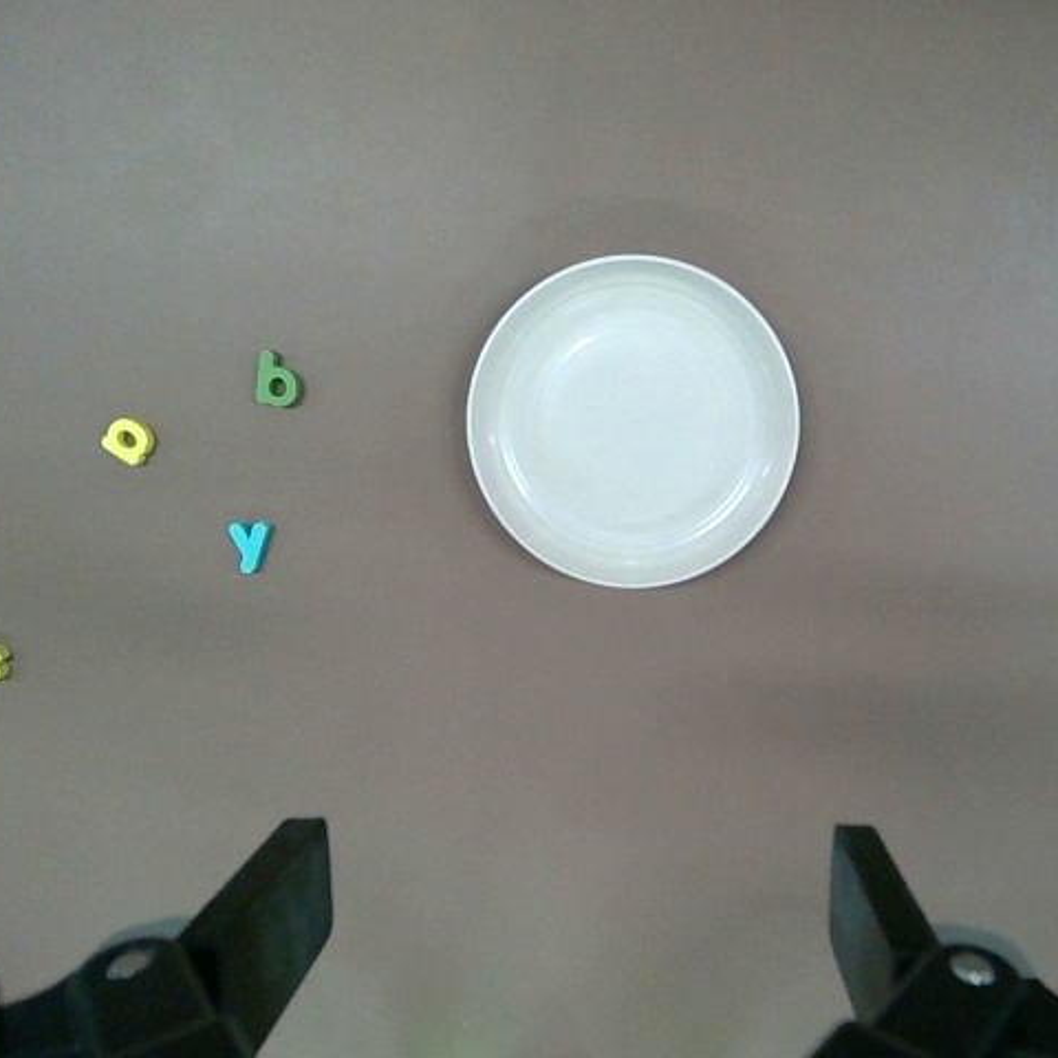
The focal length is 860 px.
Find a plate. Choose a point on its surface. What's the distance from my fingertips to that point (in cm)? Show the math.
Where the fingertips would meet: pixel (588, 842), depth ≈ 16.4 cm
Plate: pixel (631, 397), depth ≈ 52.6 cm
Ahead = object depth − fingertip depth = 52.6 − 16.4 = 36.2 cm
Right of the fingertips ≈ 0.3 cm
Down from the fingertips ≈ -14.3 cm
Straight-line distance = √(ahead² + right² + down²) = √(36.2² + 0.3² + (-14.3)²) = 38.9 cm
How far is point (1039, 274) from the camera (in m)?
0.519
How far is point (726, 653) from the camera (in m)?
0.565
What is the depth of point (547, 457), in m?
0.531
